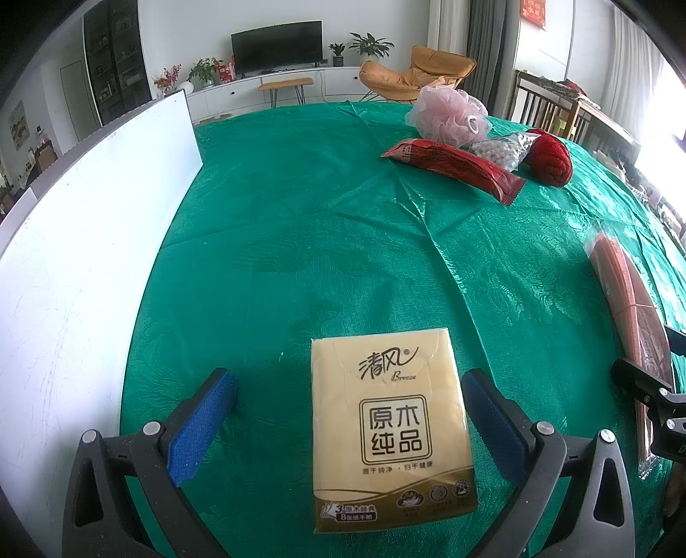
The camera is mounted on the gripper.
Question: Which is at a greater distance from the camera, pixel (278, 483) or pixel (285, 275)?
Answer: Pixel (285, 275)

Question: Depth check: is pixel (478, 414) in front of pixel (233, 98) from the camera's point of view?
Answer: Yes

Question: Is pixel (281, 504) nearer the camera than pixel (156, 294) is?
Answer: Yes

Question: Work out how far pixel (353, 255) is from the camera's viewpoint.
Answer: 16 cm

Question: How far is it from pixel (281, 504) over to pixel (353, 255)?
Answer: 14 cm

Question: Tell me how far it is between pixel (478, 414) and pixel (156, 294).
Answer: 19 cm

